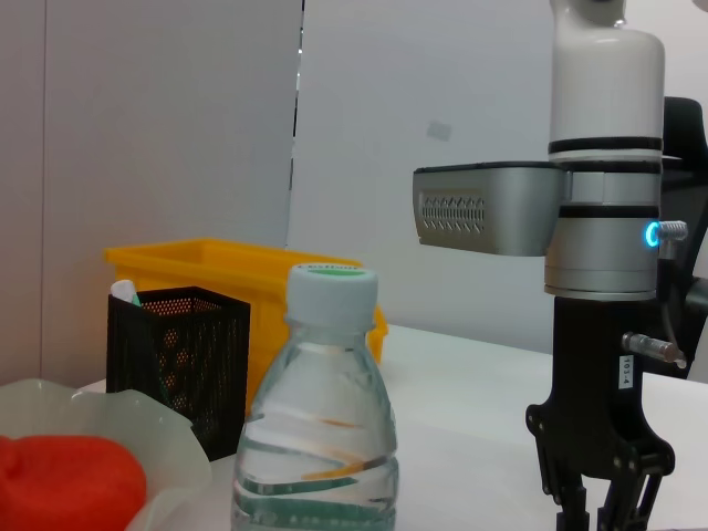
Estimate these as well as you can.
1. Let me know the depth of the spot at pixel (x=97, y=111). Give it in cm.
60.2
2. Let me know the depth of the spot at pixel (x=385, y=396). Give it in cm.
24.5
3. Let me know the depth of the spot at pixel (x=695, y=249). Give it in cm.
202.3
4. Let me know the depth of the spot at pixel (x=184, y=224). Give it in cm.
72.9
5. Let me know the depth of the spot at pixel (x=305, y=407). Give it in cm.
22.6
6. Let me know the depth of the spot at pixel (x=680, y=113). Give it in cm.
207.2
